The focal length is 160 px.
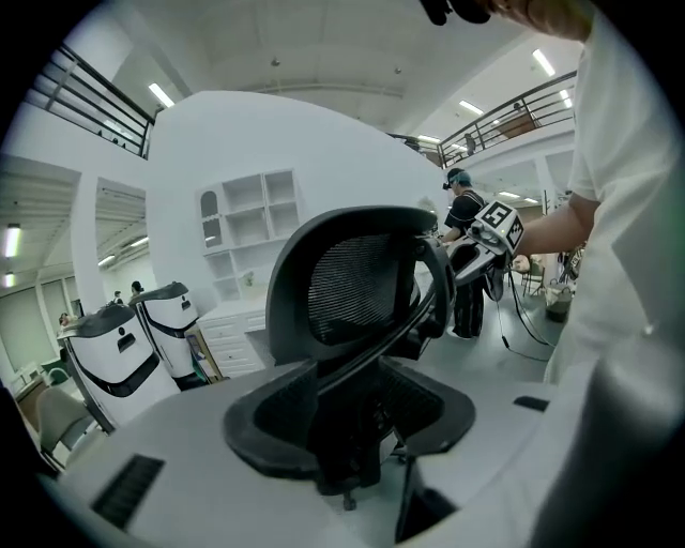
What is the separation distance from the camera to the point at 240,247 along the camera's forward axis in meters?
1.37

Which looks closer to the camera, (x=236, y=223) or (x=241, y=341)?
(x=241, y=341)

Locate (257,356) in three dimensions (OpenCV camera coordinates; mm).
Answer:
(-719, 679, 1156)

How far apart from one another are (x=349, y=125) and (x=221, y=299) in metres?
2.42

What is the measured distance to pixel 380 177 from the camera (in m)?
1.69

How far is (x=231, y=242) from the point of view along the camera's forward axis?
1343 mm

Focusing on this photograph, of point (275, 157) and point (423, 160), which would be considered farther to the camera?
point (423, 160)

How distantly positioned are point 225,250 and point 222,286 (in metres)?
0.38

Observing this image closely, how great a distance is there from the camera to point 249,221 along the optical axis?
4.737 ft

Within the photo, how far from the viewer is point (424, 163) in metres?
1.82

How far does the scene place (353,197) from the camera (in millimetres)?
1650

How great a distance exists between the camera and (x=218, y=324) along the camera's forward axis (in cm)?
106.4

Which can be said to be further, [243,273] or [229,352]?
[243,273]

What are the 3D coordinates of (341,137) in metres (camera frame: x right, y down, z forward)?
(-0.032, -1.571, 1.521)

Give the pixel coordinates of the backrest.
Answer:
(352, 288)

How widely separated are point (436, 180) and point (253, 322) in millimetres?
2704

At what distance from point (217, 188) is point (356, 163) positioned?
1466mm

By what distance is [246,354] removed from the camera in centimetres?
113.4
